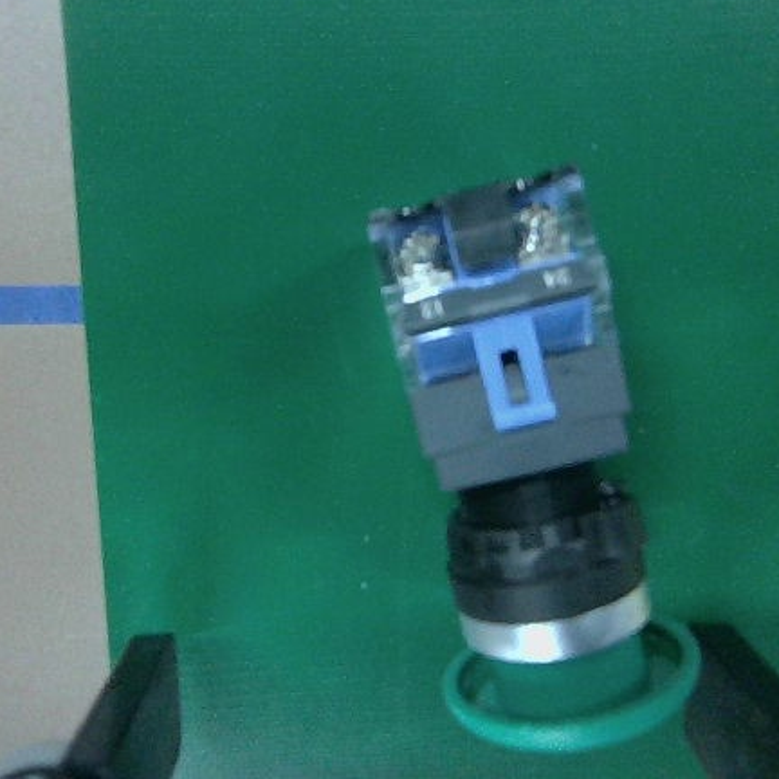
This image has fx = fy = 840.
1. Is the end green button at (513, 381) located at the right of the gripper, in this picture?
yes
